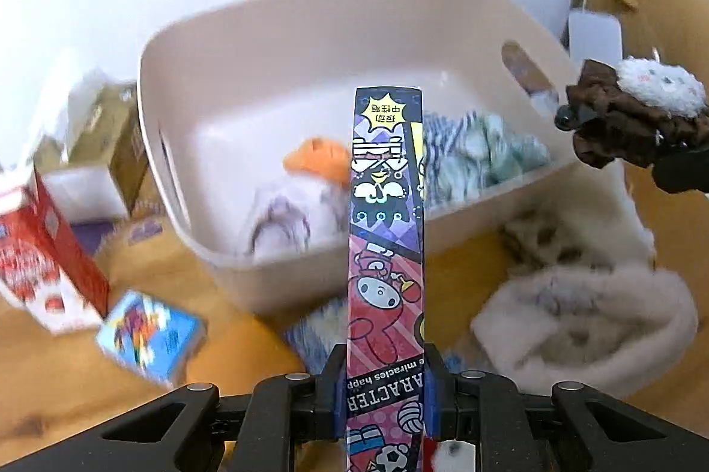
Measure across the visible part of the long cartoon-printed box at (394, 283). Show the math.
Real size ~ 2.4 cm
Opposite edges: (348, 283), (424, 283)
Size in pixels = 424 - 348 = 76 px
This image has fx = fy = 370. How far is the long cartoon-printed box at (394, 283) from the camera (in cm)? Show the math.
Distance from the camera = focal length * real size / size in pixels = 370 * 2.4 / 76 = 11.7 cm
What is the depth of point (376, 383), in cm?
11.0
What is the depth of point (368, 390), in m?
0.110
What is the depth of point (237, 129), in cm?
31.1
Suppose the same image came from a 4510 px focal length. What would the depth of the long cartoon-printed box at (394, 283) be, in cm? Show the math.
Distance from the camera = focal length * real size / size in pixels = 4510 * 2.4 / 76 = 142.4 cm
